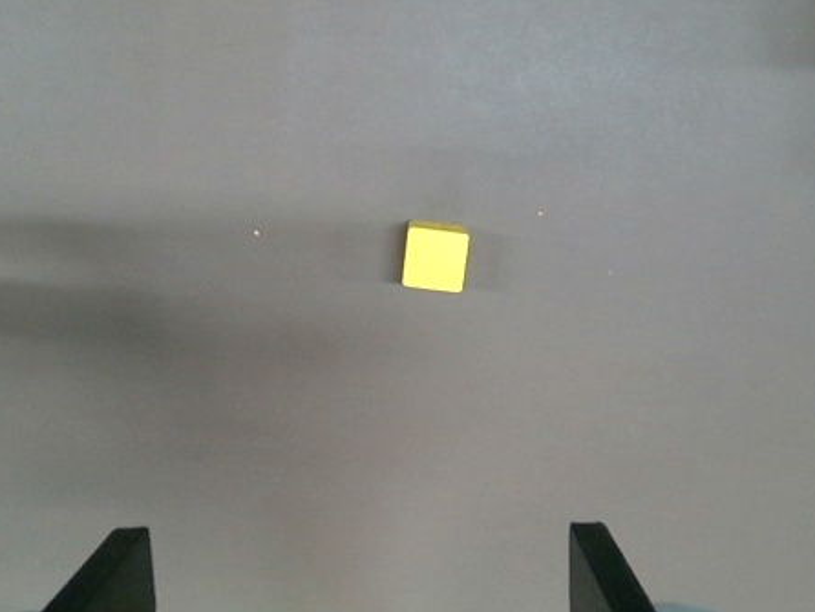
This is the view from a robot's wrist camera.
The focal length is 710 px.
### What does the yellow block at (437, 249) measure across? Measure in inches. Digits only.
1.9

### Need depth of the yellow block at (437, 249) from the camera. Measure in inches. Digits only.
22.2

